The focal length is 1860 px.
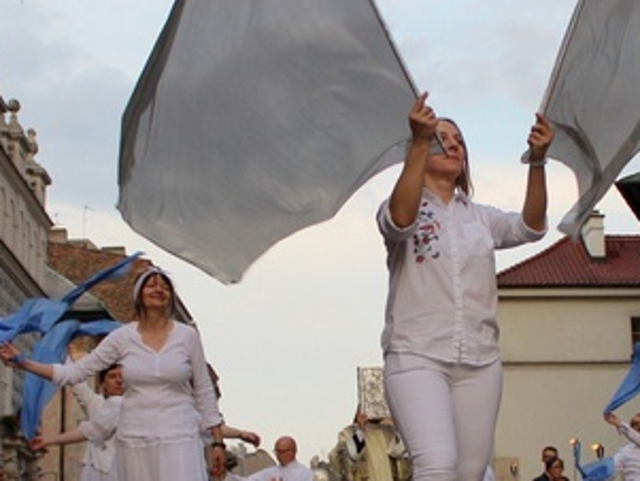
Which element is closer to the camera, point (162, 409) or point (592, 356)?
point (162, 409)

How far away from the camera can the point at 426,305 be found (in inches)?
331

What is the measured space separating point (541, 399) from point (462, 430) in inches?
2289

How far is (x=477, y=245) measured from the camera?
28.2 ft

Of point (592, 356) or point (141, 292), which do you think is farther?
point (592, 356)

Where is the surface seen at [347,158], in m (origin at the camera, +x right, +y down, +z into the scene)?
(0.14, -0.40, 9.20)

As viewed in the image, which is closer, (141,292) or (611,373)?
(141,292)

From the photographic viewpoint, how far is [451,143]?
8.84 m

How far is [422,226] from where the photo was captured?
8.55m

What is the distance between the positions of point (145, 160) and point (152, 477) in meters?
2.37

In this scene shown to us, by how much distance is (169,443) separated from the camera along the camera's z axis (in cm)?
1092

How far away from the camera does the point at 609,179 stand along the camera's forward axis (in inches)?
366

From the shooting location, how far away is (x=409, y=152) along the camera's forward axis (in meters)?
8.39

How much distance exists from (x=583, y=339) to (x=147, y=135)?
2315 inches

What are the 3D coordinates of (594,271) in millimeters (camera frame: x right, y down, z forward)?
(10251, 1147, 69145)

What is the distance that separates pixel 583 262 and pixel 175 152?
6152 centimetres

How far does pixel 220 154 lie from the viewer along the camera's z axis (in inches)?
367

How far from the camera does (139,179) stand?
936 centimetres

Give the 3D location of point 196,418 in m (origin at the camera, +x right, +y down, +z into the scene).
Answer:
(-0.73, 1.06, 11.11)

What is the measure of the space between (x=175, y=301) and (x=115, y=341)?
44 cm

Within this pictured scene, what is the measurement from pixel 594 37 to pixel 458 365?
208 centimetres
